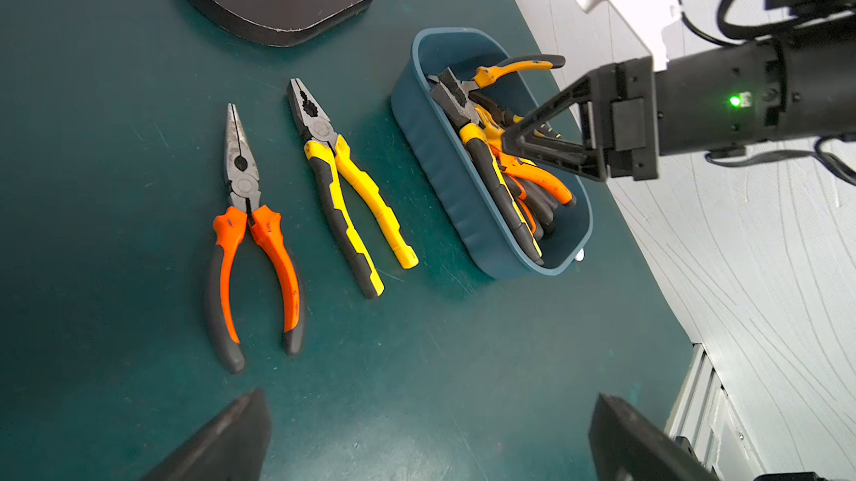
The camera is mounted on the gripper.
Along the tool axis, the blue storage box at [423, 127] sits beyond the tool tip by 25.0 cm.
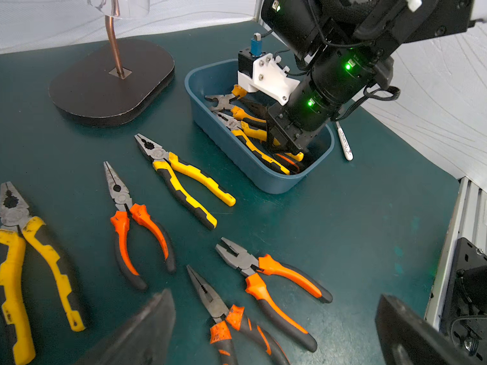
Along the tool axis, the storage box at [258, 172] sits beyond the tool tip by 22.2 cm.
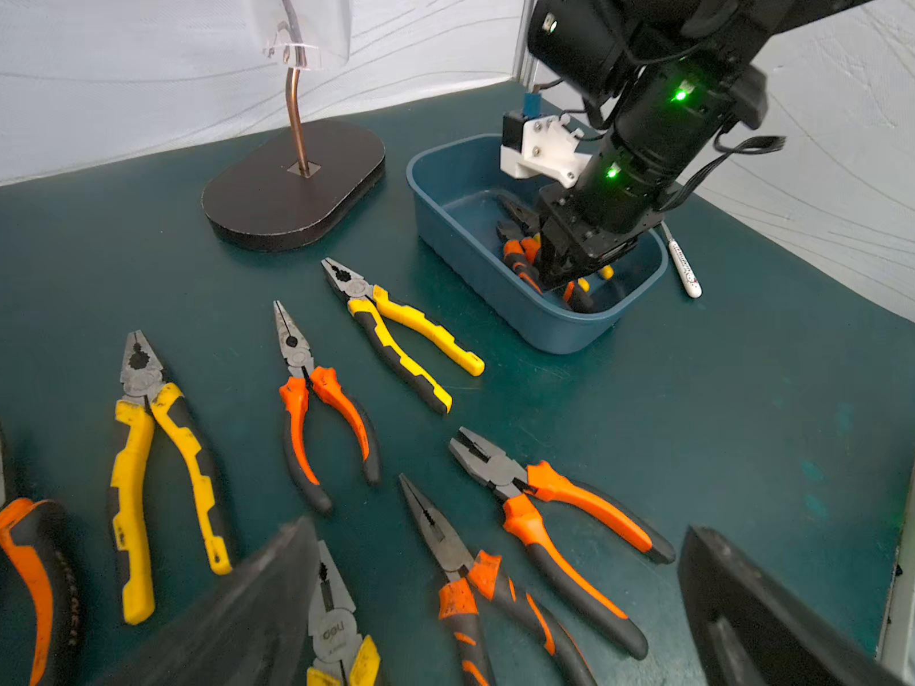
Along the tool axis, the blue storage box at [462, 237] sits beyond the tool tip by 26.0 cm.
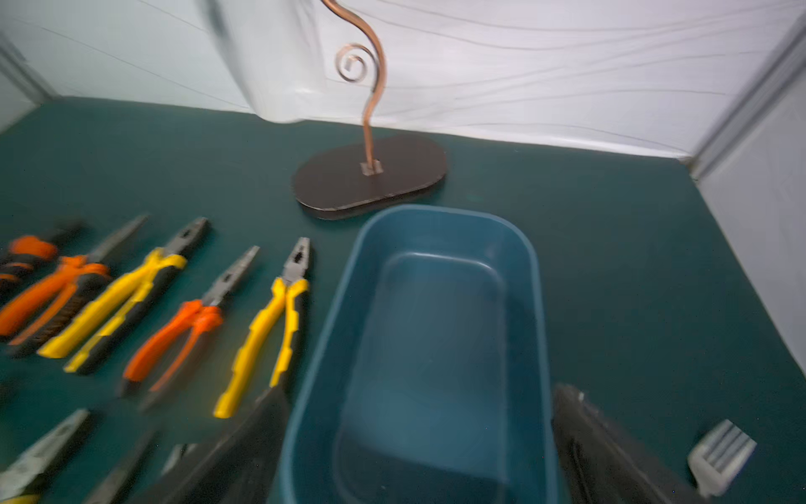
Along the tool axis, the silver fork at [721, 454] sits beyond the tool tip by 7.3 cm.
